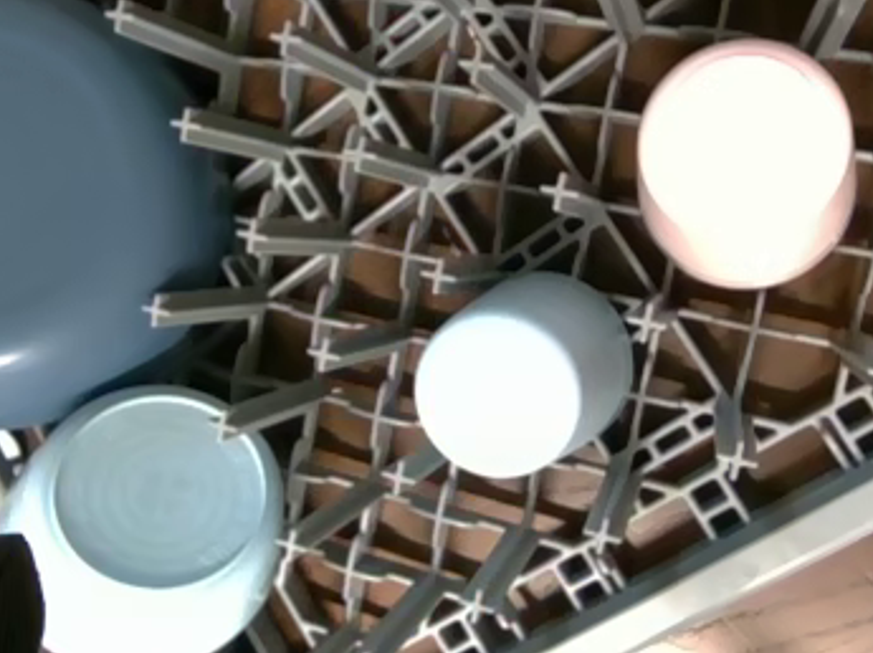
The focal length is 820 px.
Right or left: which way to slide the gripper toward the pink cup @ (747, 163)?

Right

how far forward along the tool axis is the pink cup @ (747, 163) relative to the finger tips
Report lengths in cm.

Approx. 15.2cm

